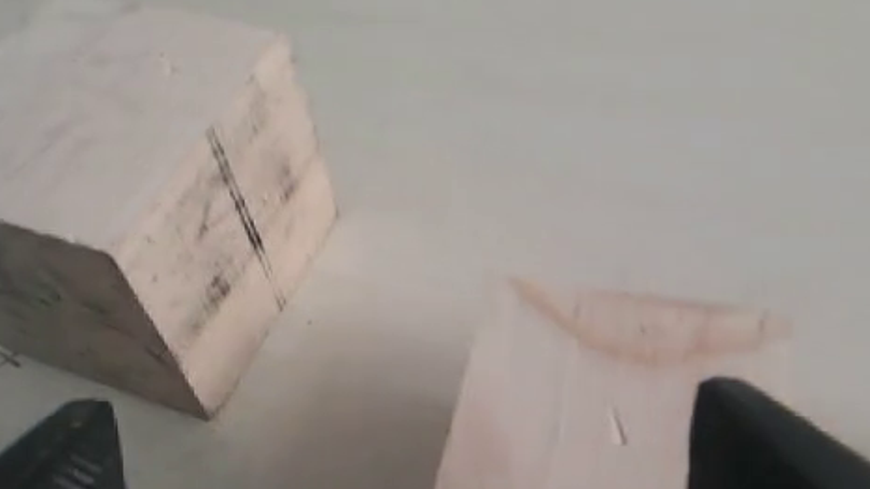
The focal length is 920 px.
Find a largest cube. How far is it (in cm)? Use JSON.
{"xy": [114, 202], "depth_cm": 20.7}
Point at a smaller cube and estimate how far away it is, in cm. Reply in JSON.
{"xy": [598, 443], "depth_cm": 16.8}
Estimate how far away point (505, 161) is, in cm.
30.5
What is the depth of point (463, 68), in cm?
34.0
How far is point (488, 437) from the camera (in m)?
0.172
